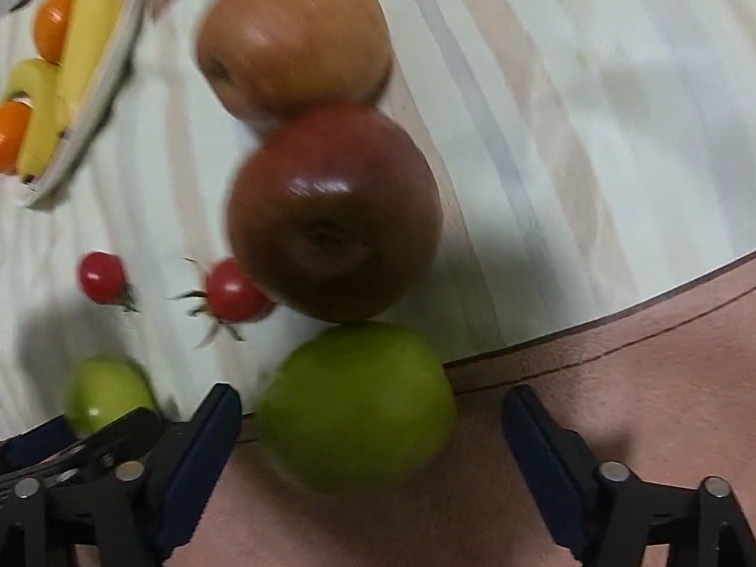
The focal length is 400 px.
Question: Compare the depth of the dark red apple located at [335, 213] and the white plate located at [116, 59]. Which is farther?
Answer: the white plate

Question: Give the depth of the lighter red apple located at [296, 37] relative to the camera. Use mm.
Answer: 101 mm

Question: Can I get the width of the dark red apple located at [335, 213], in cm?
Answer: 6.0 cm

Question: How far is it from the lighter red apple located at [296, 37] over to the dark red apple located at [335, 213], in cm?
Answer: 5.8 cm

